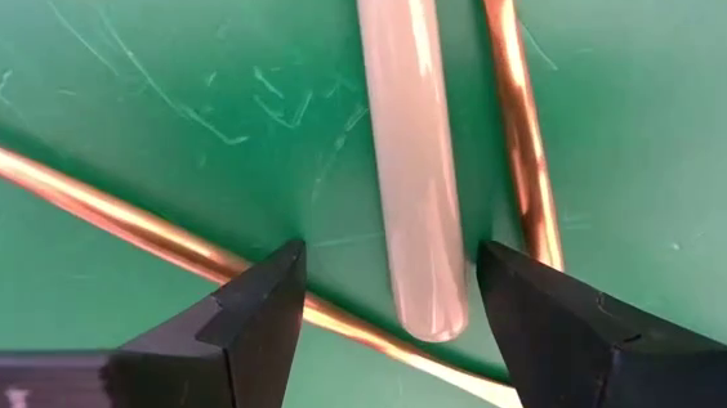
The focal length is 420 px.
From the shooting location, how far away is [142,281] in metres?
0.12

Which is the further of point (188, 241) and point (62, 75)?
point (188, 241)

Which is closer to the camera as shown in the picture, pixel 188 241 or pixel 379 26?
pixel 379 26

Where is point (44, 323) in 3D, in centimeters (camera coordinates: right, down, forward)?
(-9.6, 3.6, 12.5)

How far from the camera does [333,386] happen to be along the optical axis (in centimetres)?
13.1

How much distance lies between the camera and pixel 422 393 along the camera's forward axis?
0.439 ft

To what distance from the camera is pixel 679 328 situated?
65mm

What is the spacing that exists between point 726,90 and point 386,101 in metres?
0.08

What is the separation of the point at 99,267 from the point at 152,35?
67 millimetres

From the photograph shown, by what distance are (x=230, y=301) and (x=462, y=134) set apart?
0.06 m

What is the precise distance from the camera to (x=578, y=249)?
0.12 m

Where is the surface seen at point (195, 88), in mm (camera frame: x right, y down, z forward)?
(-37, -26, 91)

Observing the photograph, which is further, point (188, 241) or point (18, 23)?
point (188, 241)

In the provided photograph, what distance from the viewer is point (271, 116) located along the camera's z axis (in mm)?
95

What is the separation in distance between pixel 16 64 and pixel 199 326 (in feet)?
0.24

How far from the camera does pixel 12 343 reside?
12.8 centimetres

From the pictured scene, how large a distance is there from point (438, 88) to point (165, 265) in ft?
0.28

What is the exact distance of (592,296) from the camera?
0.08 meters

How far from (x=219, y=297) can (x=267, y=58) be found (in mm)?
50

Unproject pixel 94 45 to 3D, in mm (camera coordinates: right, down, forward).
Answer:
(-56, -33, 86)

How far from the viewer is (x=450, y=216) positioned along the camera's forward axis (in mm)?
103
